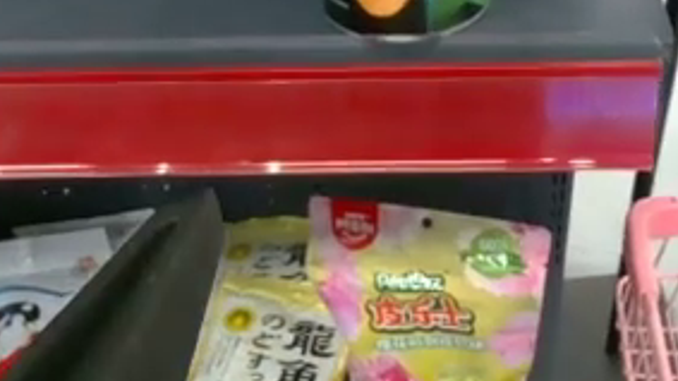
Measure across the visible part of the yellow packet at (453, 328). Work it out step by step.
Physical size ≈ 14.8 cm
Edge pixels: (331, 311), (535, 340)
Size in pixels = √((535 − 331)² + (340 − 311)²) = 206 px
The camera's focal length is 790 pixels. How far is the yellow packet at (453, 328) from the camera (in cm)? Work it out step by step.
Distance from the camera = focal length × physical size / size in pixels = 790 × 14.8 / 206 = 56.8 cm
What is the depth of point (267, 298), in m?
0.693
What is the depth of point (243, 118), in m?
0.285
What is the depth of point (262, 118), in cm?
28.5
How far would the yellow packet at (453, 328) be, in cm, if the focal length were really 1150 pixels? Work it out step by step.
Distance from the camera = focal length × physical size / size in pixels = 1150 × 14.8 / 206 = 82.6 cm
